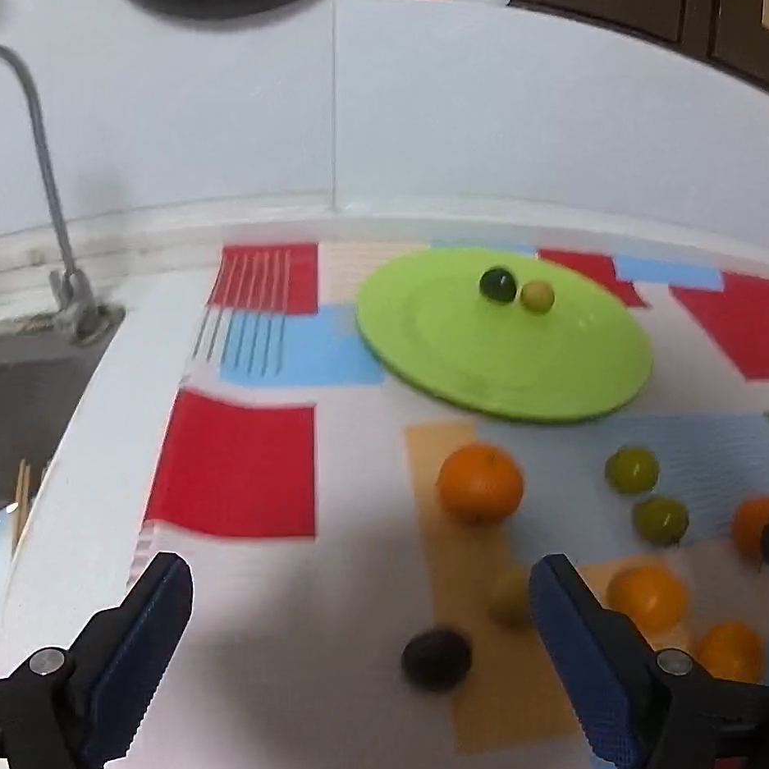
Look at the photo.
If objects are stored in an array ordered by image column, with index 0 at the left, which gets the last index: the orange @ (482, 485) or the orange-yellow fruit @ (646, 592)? the orange-yellow fruit
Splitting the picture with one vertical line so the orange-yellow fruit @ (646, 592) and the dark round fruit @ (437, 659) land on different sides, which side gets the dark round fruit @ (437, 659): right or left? left
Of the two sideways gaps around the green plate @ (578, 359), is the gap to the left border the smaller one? no
